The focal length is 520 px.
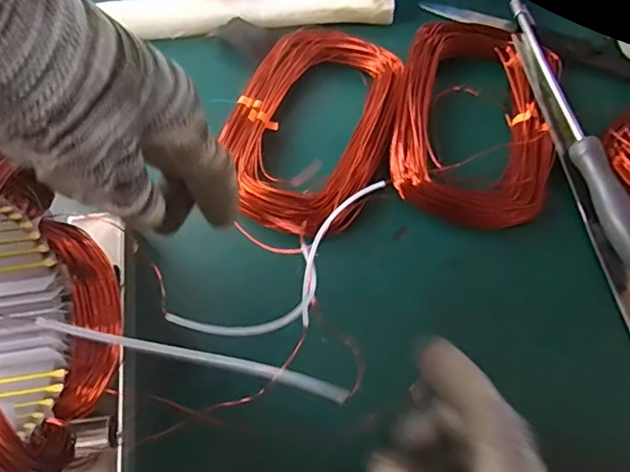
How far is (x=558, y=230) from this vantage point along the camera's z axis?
0.362m

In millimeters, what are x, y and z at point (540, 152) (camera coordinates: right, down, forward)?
(164, -61, 375)

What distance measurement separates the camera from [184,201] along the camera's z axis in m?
0.256

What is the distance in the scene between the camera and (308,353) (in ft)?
1.112

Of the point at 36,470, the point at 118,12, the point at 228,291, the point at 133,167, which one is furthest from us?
the point at 118,12

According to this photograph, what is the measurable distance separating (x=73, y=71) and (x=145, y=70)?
2.7cm

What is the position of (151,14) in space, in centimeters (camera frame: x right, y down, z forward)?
(-14.0, -18.9, 44.5)

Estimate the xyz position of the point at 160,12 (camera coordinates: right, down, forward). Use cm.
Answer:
(-13.2, -19.1, 44.5)

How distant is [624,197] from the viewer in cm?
33.4

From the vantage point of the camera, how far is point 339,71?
0.436 meters

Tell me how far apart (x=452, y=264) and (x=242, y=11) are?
0.274m

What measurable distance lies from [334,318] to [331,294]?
0.017m

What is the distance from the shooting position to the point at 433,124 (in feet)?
1.368

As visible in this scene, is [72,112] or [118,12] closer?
[72,112]

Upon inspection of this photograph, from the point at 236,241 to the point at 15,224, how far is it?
15.6 cm

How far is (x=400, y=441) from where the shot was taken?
23.4cm

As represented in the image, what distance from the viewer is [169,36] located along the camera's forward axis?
1.477 feet

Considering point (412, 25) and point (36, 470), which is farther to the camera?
point (412, 25)

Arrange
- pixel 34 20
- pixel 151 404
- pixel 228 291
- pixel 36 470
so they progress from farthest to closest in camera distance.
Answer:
pixel 228 291 → pixel 151 404 → pixel 36 470 → pixel 34 20

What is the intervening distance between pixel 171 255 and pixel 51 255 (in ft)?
0.353

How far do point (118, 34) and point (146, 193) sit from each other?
57 millimetres

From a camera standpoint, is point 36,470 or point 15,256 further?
point 15,256

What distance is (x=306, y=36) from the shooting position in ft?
1.383
